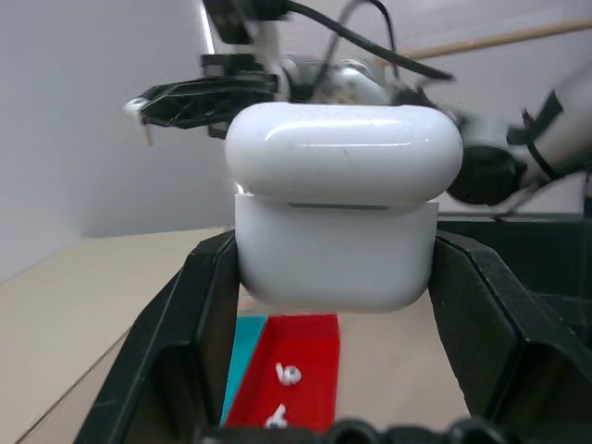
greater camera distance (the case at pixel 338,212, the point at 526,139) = The point at 526,139
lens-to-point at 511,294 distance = 6 centimetres
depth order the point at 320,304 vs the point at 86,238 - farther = The point at 86,238
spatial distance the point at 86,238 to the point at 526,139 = 87 centimetres
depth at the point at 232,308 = 9 centimetres
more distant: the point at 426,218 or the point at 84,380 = The point at 84,380
